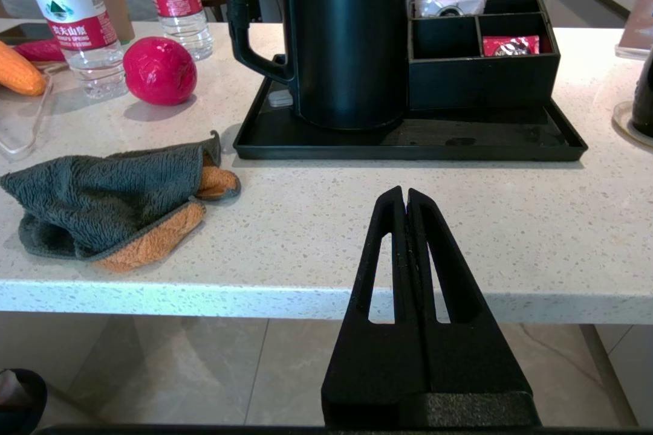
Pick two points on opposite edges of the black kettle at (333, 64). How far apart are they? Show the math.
True size ≈ 17.2 cm
Endpoints: (245, 64), (407, 64)
Apparent size = 407 - 245 = 162 px
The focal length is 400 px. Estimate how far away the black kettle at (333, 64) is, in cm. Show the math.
Depth = focal length · true size / apparent size = 400 · 17.2 / 162 = 42.5 cm
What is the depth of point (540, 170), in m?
0.400
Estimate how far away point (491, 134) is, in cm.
44.1
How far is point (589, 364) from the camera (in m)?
1.149
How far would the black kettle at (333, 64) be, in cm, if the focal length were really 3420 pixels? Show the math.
Depth = focal length · true size / apparent size = 3420 · 17.2 / 162 = 363.1 cm
